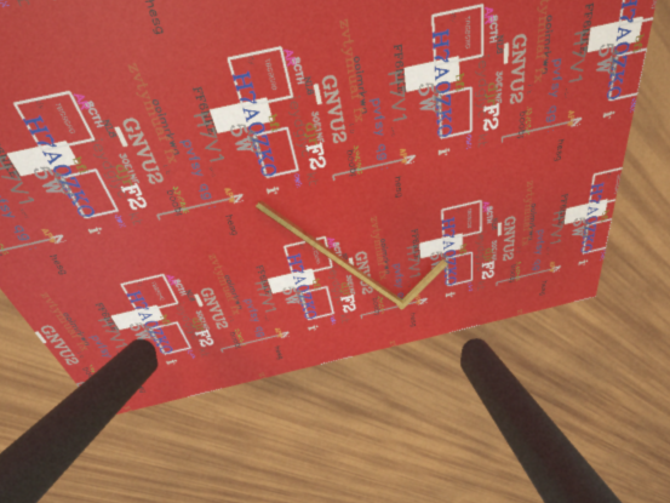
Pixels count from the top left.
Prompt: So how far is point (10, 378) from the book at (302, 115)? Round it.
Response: 0.19 meters.

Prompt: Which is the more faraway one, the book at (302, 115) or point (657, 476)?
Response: Point (657, 476).

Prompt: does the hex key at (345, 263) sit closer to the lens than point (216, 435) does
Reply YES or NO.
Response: YES.

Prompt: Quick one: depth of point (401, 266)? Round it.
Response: 0.13 meters.

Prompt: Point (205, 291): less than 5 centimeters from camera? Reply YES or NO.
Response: NO.

